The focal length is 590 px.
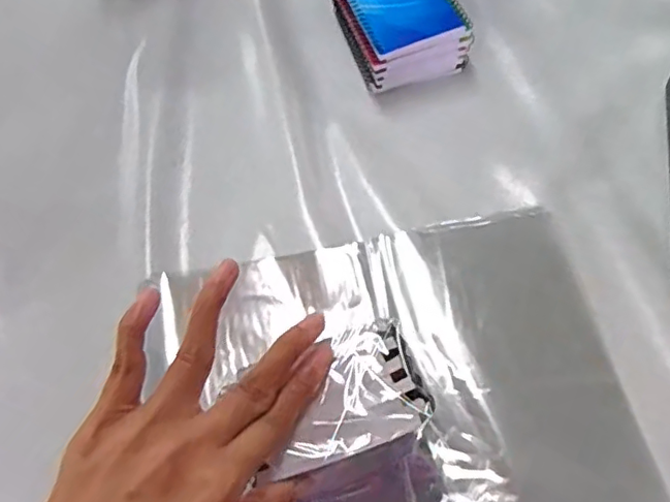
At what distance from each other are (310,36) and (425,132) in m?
0.176

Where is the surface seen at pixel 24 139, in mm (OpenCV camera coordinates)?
(-368, -135, 702)

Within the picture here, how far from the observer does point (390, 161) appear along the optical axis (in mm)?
500

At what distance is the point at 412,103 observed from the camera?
1.758 feet

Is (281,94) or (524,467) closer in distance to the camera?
(524,467)

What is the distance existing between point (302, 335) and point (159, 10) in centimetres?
48.6

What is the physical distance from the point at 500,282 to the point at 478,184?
0.085 m

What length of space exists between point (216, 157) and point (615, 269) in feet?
1.096

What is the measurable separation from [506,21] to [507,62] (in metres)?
0.060

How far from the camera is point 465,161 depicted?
1.611ft

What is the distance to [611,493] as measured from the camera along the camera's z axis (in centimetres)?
38.5

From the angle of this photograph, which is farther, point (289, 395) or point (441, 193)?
point (441, 193)

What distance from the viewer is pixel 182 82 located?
1.884 feet

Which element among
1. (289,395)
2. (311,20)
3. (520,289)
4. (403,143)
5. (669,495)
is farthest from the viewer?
(311,20)

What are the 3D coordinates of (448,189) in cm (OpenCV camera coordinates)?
(9.4, -5.2, 48.0)

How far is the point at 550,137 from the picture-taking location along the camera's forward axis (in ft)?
1.622

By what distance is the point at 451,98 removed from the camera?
532 millimetres

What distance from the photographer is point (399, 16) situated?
513 millimetres

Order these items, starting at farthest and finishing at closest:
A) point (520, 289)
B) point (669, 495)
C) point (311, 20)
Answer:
1. point (311, 20)
2. point (520, 289)
3. point (669, 495)

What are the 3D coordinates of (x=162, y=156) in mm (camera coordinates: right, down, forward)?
(-157, -89, 540)

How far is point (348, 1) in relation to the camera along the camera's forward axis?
1.744 feet

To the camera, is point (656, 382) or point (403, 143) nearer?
point (656, 382)

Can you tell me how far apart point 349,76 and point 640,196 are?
27.8 cm
